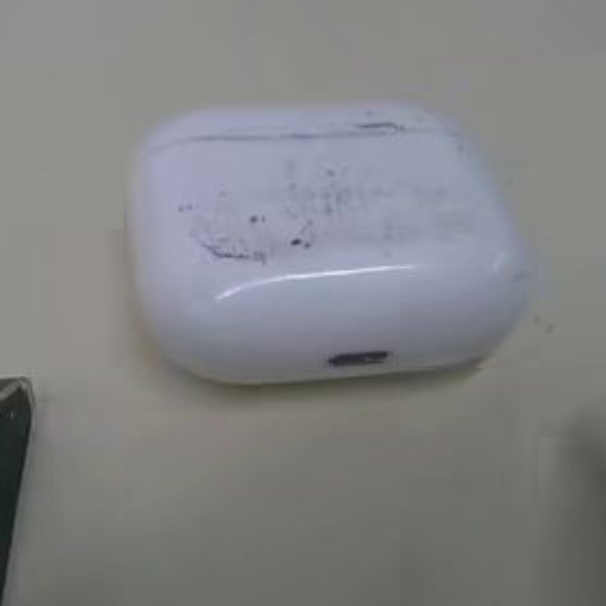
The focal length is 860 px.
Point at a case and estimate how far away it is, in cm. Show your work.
Pixel: (323, 243)
Opposite edges: (129, 252), (516, 234)
Size in pixels = √((516 − 129)² + (252 − 234)²) = 387 px
Real size ≈ 4.8 cm
Distance from the camera = focal length × real size ÷ size in pixels = 860 × 4.8 ÷ 387 = 10.7 cm
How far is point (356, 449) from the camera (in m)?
0.109
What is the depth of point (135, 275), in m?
0.103
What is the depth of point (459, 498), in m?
0.105
